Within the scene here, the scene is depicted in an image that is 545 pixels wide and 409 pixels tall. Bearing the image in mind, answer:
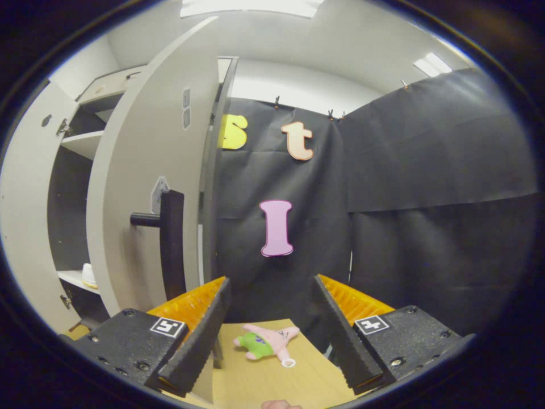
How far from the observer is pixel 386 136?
2.271ft

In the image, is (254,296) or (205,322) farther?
(254,296)

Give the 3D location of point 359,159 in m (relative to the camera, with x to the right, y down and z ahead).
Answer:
(0.468, -0.277, 0.875)

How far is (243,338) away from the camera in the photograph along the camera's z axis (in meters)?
0.48

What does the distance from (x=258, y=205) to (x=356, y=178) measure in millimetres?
549

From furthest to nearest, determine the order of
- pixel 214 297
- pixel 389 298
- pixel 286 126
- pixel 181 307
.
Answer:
1. pixel 286 126
2. pixel 389 298
3. pixel 214 297
4. pixel 181 307

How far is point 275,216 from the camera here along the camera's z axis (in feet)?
2.73

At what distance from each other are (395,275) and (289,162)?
82.9 centimetres

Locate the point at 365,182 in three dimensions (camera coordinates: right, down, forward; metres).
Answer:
(0.479, -0.132, 0.837)

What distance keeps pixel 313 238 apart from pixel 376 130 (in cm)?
71.7

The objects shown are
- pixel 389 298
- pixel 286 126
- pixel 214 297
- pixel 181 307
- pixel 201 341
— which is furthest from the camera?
pixel 286 126

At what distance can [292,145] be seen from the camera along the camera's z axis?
0.91 m

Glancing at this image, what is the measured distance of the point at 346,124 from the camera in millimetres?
946

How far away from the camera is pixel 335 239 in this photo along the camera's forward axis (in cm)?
91.1

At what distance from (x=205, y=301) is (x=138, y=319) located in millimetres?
56

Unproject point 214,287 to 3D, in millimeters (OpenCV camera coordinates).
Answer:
(-46, 76, 128)

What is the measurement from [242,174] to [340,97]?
3.409 feet

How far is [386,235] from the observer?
2.365 ft

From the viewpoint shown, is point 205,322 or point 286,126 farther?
point 286,126

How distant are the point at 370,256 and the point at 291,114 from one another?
3.305 ft

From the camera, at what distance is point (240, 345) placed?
463mm

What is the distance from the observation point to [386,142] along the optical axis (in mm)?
703

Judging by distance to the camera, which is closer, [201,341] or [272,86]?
[201,341]
